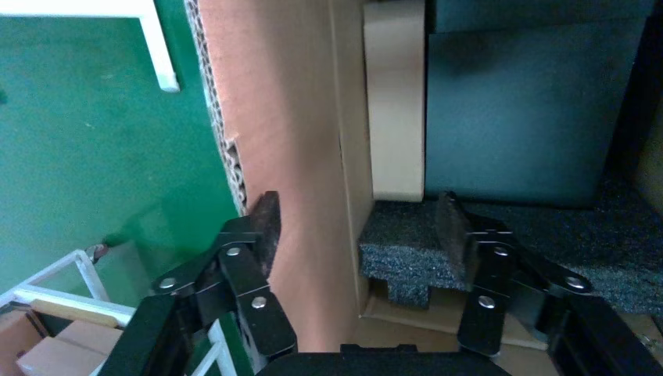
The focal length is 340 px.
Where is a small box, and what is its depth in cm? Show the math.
Position in the image: (86, 334)
Endpoints: (84, 347), (92, 323)
Size in pixels = √((92 − 84)² + (347 − 323)²) = 25 px
Actual size ≈ 7.4 cm
Distance from the camera = focal length × actual size ÷ size in pixels = 340 × 7.4 ÷ 25 = 100.6 cm
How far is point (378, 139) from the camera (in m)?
0.345
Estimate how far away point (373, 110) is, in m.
0.332
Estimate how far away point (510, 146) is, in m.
0.323
